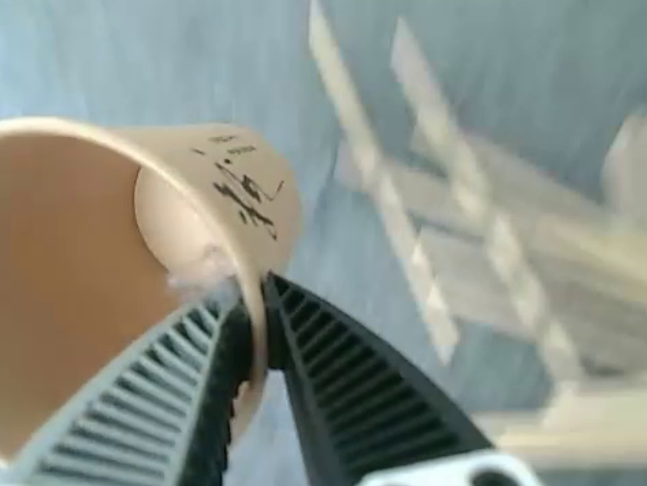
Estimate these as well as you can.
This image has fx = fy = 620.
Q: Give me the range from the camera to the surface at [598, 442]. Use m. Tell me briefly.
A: Maybe 0.284 metres.
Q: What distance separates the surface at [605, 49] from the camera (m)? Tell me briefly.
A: I'd estimate 0.318 metres.
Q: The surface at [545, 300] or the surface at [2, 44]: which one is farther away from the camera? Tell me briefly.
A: The surface at [2, 44] sits farther back.
